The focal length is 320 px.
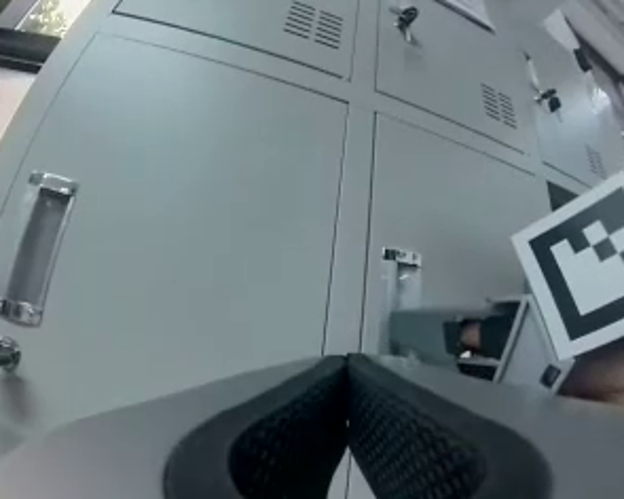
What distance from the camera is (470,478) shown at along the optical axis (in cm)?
5.6

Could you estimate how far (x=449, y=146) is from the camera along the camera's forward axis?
13.10 inches

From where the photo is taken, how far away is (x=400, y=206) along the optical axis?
11.51 inches

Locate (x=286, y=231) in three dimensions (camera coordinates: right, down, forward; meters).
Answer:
(-0.020, -0.014, 0.254)

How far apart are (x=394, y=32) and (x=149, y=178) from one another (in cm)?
34.9

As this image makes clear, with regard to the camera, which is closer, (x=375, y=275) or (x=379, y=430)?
(x=379, y=430)

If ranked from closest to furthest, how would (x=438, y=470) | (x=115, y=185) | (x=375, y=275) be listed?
(x=438, y=470) → (x=115, y=185) → (x=375, y=275)

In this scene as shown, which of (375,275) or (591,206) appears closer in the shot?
(591,206)

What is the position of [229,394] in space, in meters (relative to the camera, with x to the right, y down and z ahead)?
(-0.023, 0.041, 0.087)

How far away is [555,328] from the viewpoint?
119mm

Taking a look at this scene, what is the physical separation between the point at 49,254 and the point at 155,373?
11.1 cm

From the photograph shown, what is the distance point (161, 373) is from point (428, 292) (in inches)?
8.83

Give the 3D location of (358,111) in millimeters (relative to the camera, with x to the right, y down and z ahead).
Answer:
(46, -141, 303)

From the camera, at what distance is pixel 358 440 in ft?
0.340

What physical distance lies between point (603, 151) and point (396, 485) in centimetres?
76.1

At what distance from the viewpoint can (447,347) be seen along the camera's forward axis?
0.176m

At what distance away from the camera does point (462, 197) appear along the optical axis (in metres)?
0.320

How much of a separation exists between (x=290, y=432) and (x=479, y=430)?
4.9 centimetres

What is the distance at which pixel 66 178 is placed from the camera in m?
0.209

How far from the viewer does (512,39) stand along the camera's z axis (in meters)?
0.464

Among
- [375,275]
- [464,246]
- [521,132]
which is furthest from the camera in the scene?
[521,132]

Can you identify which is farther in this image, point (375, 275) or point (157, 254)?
point (375, 275)

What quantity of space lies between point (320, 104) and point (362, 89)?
0.059 metres
